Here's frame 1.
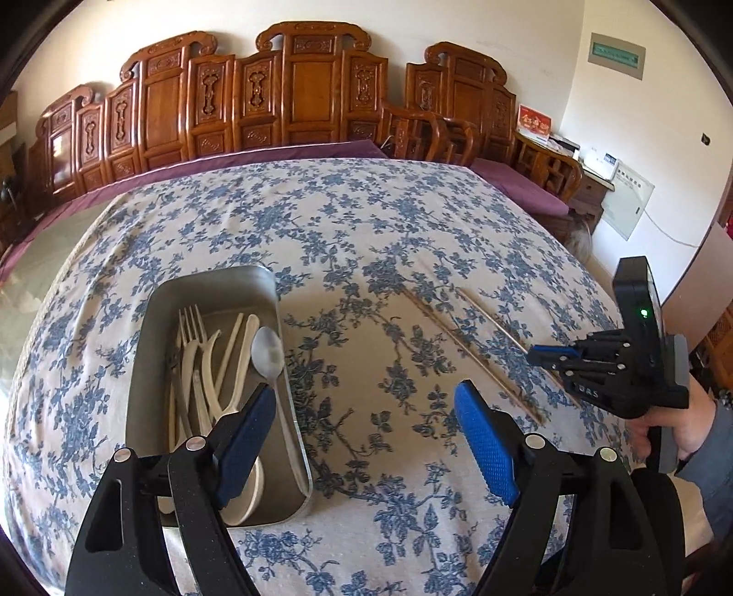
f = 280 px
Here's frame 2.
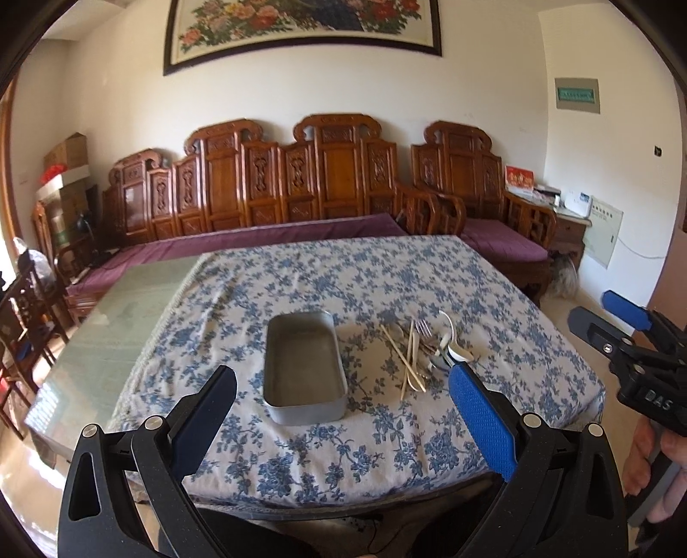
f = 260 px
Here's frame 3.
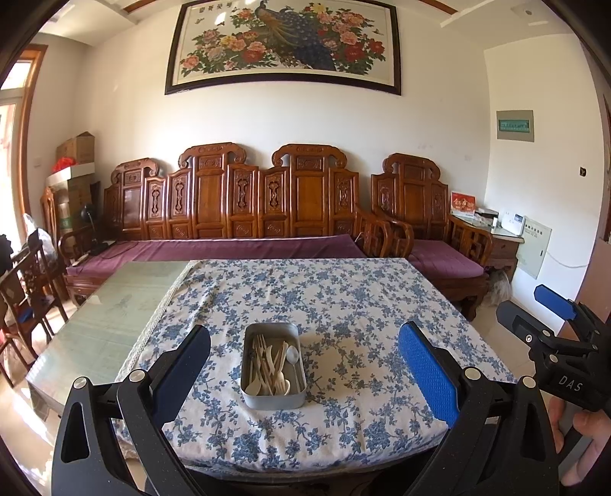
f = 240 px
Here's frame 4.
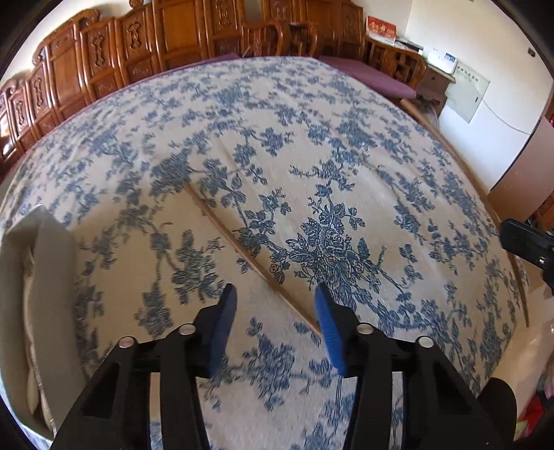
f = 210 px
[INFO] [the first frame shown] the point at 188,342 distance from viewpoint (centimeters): 22
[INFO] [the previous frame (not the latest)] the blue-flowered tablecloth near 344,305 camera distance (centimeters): 72
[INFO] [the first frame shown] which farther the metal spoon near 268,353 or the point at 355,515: metal spoon near 268,353
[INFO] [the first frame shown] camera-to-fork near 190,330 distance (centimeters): 23
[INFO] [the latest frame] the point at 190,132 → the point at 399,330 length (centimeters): 31
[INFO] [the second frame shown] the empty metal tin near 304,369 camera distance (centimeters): 45
